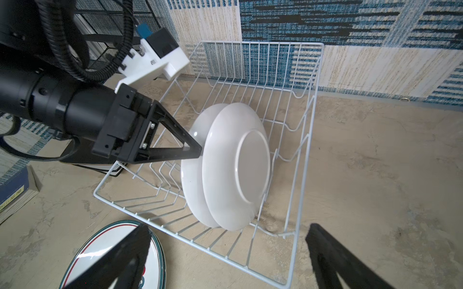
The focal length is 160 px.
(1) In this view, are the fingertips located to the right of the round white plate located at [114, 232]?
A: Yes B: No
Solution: A
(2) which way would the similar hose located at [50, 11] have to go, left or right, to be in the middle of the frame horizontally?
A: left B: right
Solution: B
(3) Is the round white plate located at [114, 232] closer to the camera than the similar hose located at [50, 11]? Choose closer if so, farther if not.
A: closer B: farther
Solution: B
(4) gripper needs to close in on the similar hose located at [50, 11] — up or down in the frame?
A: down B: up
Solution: B
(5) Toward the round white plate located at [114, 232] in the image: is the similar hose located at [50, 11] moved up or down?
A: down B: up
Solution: A
